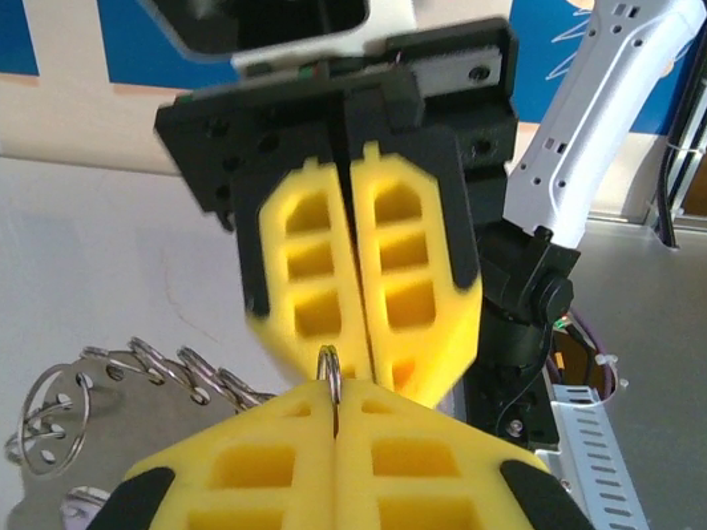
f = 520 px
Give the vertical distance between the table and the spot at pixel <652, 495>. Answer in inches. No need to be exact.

0

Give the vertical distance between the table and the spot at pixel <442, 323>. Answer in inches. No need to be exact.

11

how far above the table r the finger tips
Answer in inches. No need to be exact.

11

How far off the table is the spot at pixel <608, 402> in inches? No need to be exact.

0

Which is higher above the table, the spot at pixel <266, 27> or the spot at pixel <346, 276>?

spot at pixel <266, 27>

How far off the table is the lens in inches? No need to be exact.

14

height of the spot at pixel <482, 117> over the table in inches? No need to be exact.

12

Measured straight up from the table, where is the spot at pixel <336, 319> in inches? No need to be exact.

11

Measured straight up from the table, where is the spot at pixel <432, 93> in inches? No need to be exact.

12

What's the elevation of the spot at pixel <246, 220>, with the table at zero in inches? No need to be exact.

12

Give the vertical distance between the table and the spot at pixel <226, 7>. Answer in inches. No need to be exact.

14

